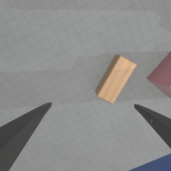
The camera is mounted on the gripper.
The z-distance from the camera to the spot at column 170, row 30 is 185 mm.
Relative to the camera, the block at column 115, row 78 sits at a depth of 172 mm.
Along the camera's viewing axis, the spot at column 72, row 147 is 238 mm out.
